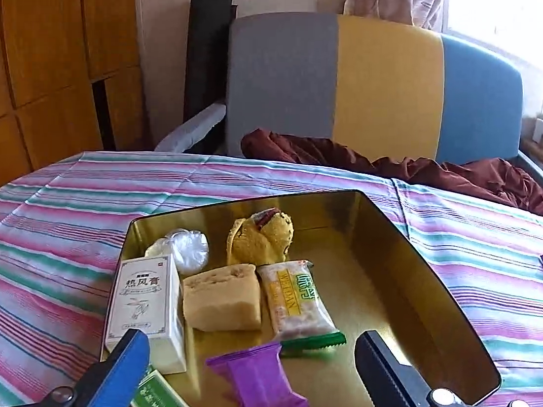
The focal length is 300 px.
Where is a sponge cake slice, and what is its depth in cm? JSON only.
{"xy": [220, 303], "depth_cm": 24.7}
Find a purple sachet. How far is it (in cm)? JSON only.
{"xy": [261, 390], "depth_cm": 18.7}
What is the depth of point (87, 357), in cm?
24.3
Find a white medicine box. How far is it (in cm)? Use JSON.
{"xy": [145, 303], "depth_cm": 22.7}
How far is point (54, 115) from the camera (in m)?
0.780
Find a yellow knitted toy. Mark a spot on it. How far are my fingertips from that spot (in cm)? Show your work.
Where the fingertips would meet: pixel (250, 328), depth ~ 13.1 cm
Yellow knitted toy: pixel (261, 233), depth ~ 31.1 cm
Forward = object depth - fingertip depth = 31.1 - 13.1 = 18.0 cm
Right of the fingertips ~ 1.1 cm
Down from the fingertips ~ -5.1 cm
Straight-line distance = sqrt(forward**2 + right**2 + down**2) = sqrt(18.0**2 + 1.1**2 + (-5.1)**2) = 18.7 cm
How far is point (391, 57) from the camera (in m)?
0.782
